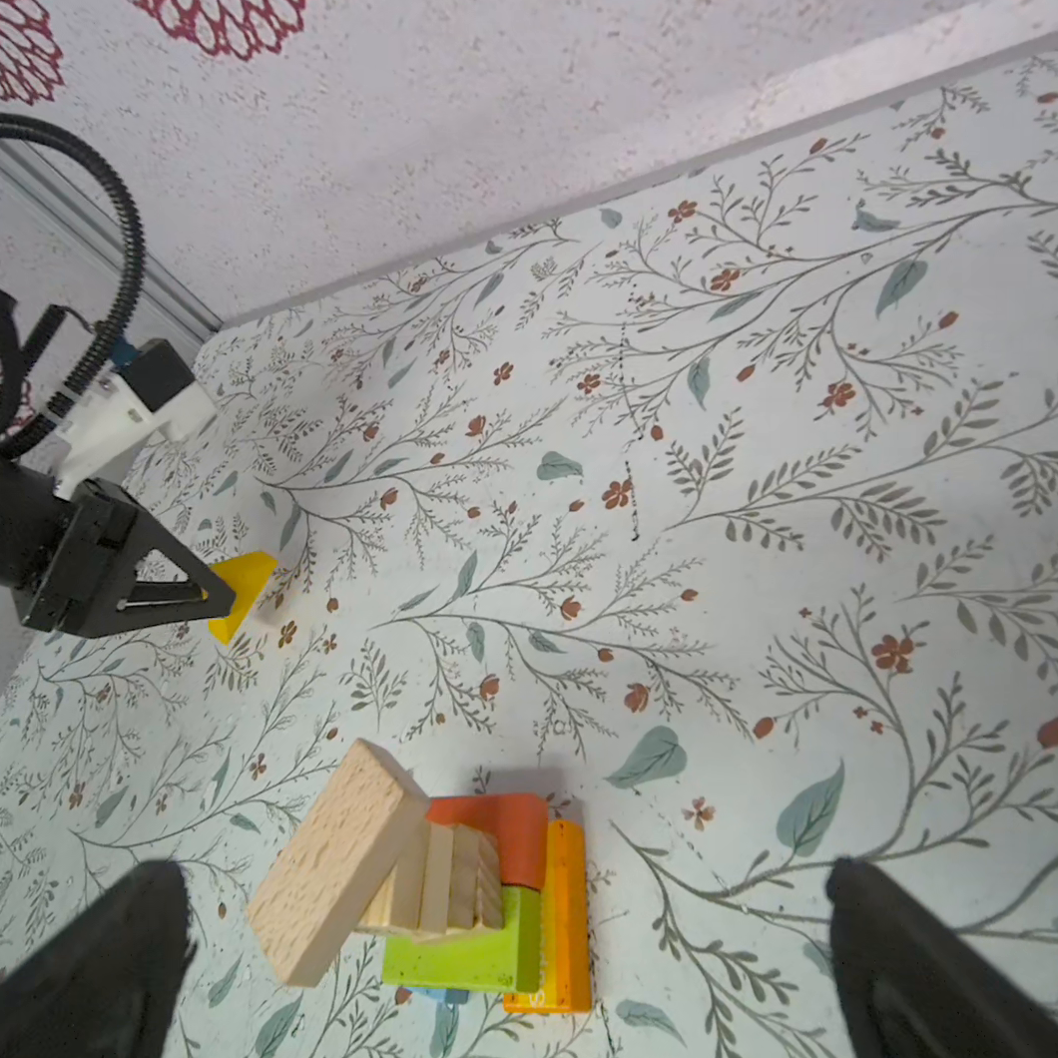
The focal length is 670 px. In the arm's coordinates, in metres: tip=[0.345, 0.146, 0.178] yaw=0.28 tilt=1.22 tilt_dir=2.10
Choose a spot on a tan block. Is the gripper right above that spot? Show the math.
Tan block: at (334, 876)
Going straight down, the gripper lands at: (804, 999)
Offset right in the image: about -0.100 m
Offset up in the image: about 0.026 m
Image right, in the arm's axes = (cos(yaw), sin(yaw)) = (cos(0.28), sin(0.28)) = (0.961, 0.276)
Image up, in the arm's axes = (-sin(yaw), cos(yaw)) = (-0.276, 0.961)
Move = offset right * image right + offset up * image up = -0.100 * (0.961, 0.276) + 0.026 * (-0.276, 0.961) = (-0.103, -0.003) m
Target = tip + move = (0.345, 0.146) + (-0.103, -0.003) = (0.242, 0.143) m
Distance to move = sqrt((-0.103)^2 + (-0.003)^2) = 0.103 m
Lined up (within 0.02 m)? 0.103 >= 0.02, so no
